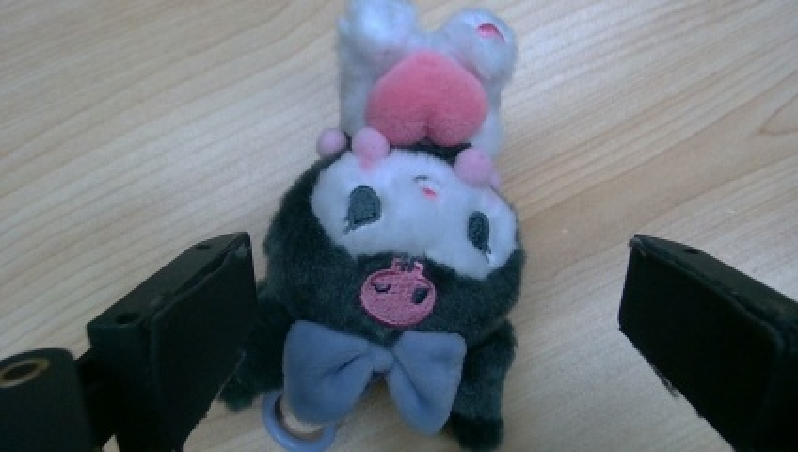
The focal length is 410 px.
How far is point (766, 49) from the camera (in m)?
0.16
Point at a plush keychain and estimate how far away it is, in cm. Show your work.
Pixel: (388, 287)
Opposite edges: (278, 213), (522, 249)
Size in pixels = √((522 − 278)² + (249 − 213)²) = 247 px
Physical size ≈ 6.6 cm
Depth = focal length × physical size ÷ size in pixels = 410 × 6.6 ÷ 247 = 11.0 cm
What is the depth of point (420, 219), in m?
0.10
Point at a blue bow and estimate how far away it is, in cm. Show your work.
Pixel: (334, 360)
Opposite edges: (284, 370), (457, 385)
Size in pixels = √((457 − 284)² + (385 − 370)²) = 174 px
Physical size ≈ 4.5 cm
Depth = focal length × physical size ÷ size in pixels = 410 × 4.5 ÷ 174 = 10.6 cm
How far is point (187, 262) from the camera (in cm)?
7.7
